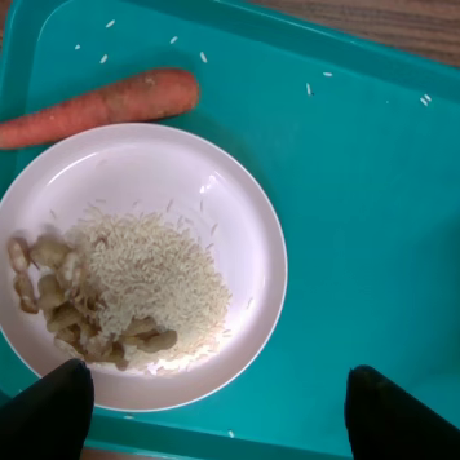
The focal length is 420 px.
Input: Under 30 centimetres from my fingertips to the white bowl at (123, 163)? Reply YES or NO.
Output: YES
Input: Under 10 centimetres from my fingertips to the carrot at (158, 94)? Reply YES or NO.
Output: NO
